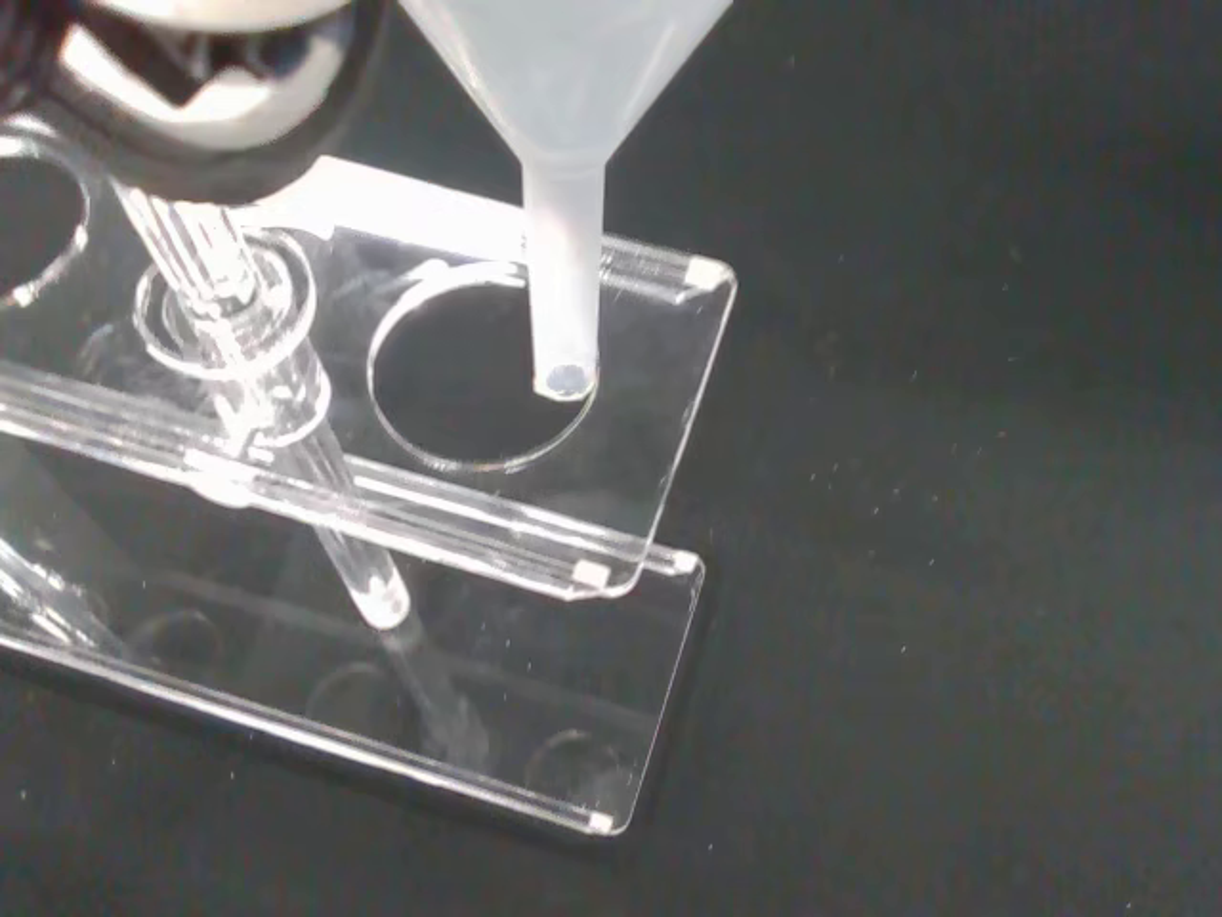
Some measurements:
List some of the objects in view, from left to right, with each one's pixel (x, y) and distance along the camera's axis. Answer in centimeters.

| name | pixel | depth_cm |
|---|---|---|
| clear glass tube | [226, 306] | 23.4 |
| clear acrylic rack | [365, 537] | 22.3 |

